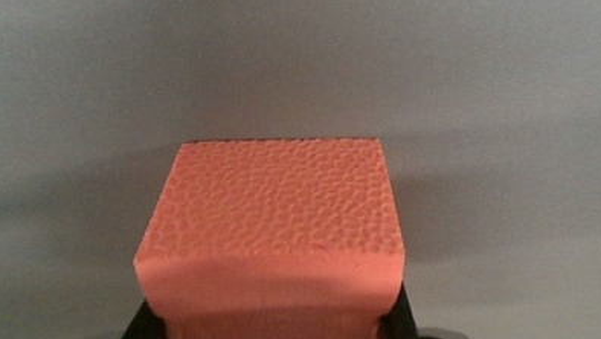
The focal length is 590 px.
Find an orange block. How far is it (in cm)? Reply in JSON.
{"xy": [270, 258], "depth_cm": 12.8}
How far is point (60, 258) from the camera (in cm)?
19.5
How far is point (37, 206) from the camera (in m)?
0.19
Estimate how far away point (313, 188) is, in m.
0.15
